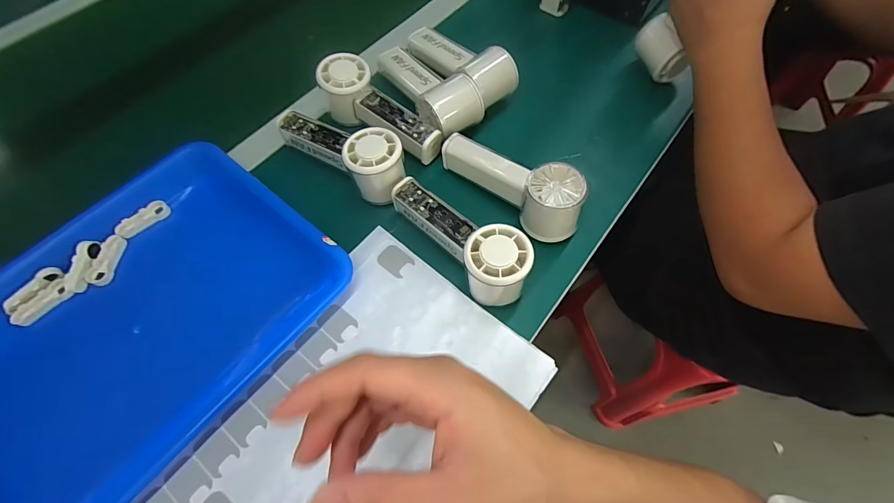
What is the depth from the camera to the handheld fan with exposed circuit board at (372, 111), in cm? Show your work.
Edge pixels: (319, 62), (428, 164)
Actual size parallel to the image plane: about 16.5 cm
Size in the image = sqrt((428 - 319)^2 + (164 - 62)^2) = 149 px
Focal length: about 390 px
Distance from the camera = focal length * actual size / size in the image = 390 * 16.5 / 149 = 43.2 cm
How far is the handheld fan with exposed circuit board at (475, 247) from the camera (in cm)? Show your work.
Edge pixels: (406, 176), (516, 301)
Actual size parallel to the image plane: about 15.5 cm
Size in the image = sqrt((516 - 406)^2 + (301 - 176)^2) = 167 px
Distance from the camera = focal length * actual size / size in the image = 390 * 15.5 / 167 = 36.2 cm
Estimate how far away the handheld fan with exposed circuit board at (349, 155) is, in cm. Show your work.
Edge pixels: (277, 119), (392, 201)
Actual size parallel to the image plane: about 14.9 cm
Size in the image = sqrt((392 - 277)^2 + (201 - 119)^2) = 141 px
Distance from the camera = focal length * actual size / size in the image = 390 * 14.9 / 141 = 41.2 cm
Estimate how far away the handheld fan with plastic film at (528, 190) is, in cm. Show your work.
Edge pixels: (441, 153), (587, 195)
Actual size parallel to the image plane: about 15.2 cm
Size in the image = sqrt((587 - 441)^2 + (195 - 153)^2) = 152 px
Distance from the camera = focal length * actual size / size in the image = 390 * 15.2 / 152 = 39.0 cm
